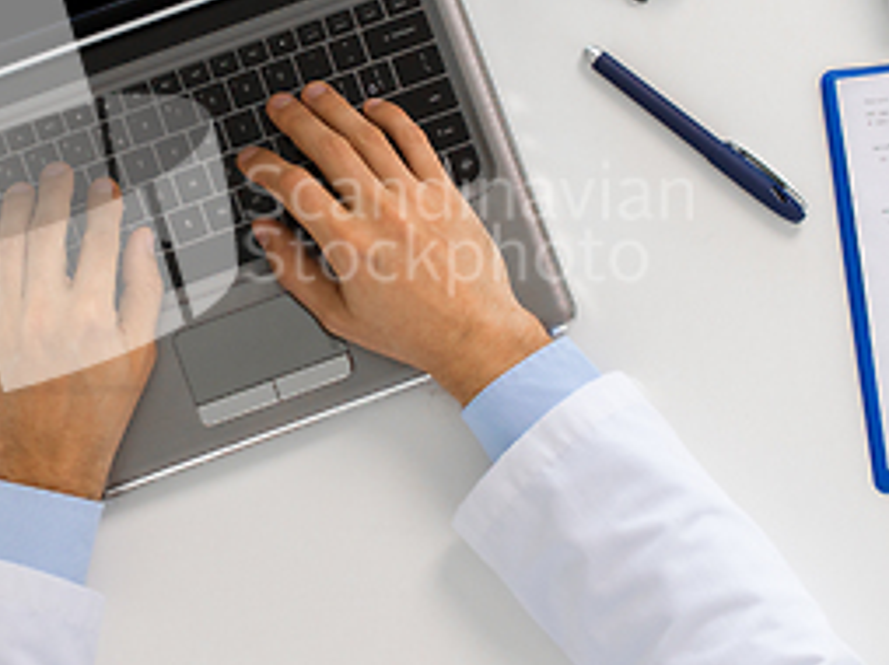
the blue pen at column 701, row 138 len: 142 mm
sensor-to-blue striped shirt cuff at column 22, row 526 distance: 694 mm
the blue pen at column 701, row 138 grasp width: 10 mm
